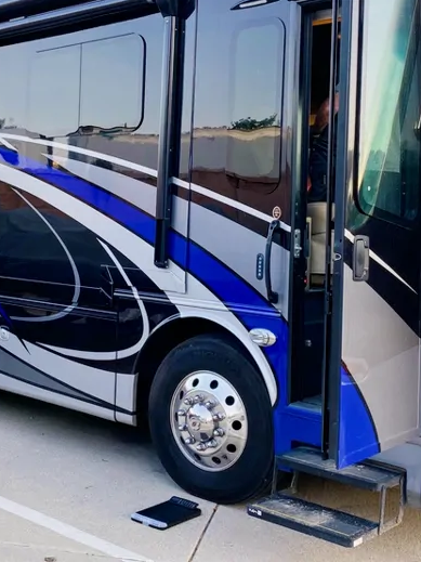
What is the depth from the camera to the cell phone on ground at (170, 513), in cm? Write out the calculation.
Opposite edges: (130, 517), (201, 510)
Real size across the view ~ 38.3 cm
Size in the image = sqrt((201 - 130)**2 + (517 - 510)**2) = 71 px
Focal length ~ 850 px
Distance = focal length * real size / size in the image = 850 * 38.3 / 71 = 458.5 cm
